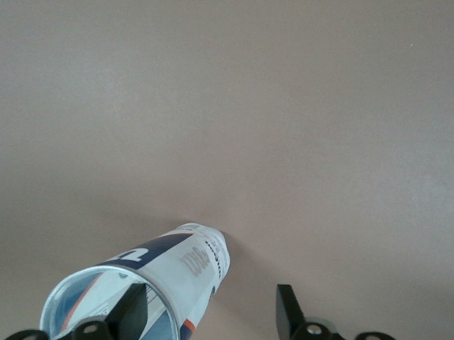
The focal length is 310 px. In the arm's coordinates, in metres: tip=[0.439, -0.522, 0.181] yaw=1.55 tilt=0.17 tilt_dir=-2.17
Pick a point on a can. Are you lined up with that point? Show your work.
Can: at (182, 266)
Going straight down, the gripper lands at: (243, 247)
Gap right in the picture: about -0.025 m
Gap up in the picture: about 0.013 m, after correcting for the viewing angle (in raw pixels, the point is below the landing spot)
Picture right, in the arm's axes = (cos(yaw), sin(yaw)) = (cos(1.55), sin(1.55)) = (0.021, 1.000)
Picture up, in the arm's axes = (-sin(yaw), cos(yaw)) = (-1.000, 0.021)
Move = gap right * picture right + gap up * picture up = -0.025 * (0.021, 1.000) + 0.013 * (-1.000, 0.021) = (-0.014, -0.025) m
New position = tip + move = (0.439, -0.522) + (-0.014, -0.025) = (0.425, -0.547) m
Distance to move = sqrt((-0.014)^2 + (-0.025)^2) = 0.029 m
Lined up (within 0.02 m)? 0.029 >= 0.02, so no
